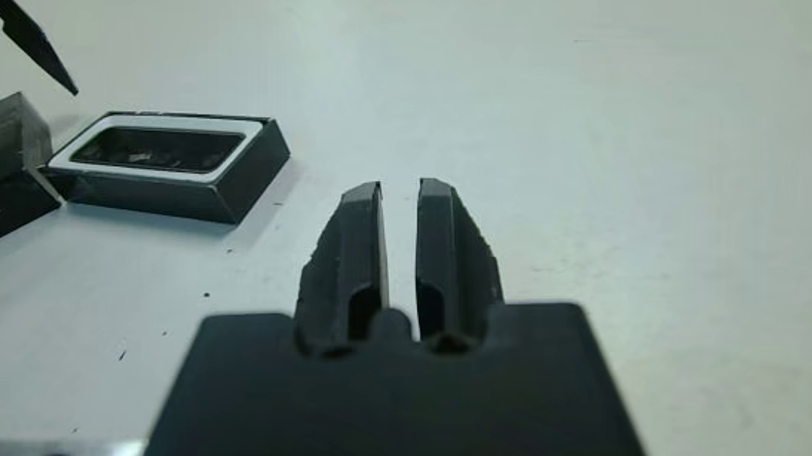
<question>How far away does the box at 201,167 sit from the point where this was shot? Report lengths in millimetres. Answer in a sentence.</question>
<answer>From where the picture was taken, the box at 201,167 is about 183 millimetres away.</answer>
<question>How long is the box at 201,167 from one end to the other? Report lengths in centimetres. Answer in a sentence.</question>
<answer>Physically, the box at 201,167 is about 10.8 centimetres in length.</answer>
